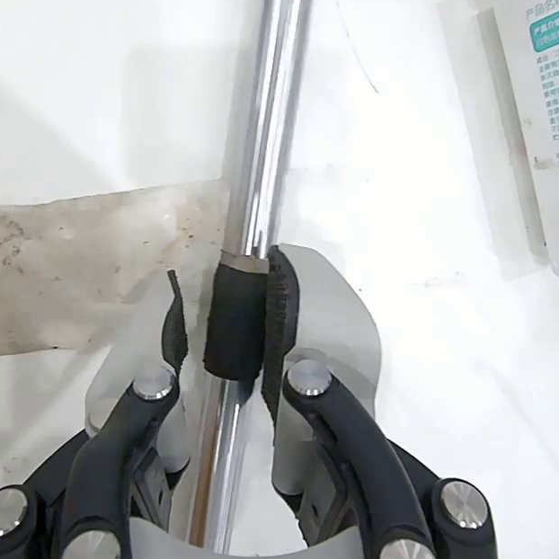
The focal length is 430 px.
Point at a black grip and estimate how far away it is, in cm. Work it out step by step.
Pixel: (235, 341)
Edge pixels: (231, 379), (241, 271)
Apparent span = √((241 − 231)² + (379 − 271)²) = 108 px
Real span ≈ 3.1 cm
Depth = focal length × real span / apparent span = 430 × 3.1 / 108 = 12.3 cm
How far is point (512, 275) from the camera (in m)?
0.148
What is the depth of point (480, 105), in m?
0.139
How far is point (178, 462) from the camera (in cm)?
9.0
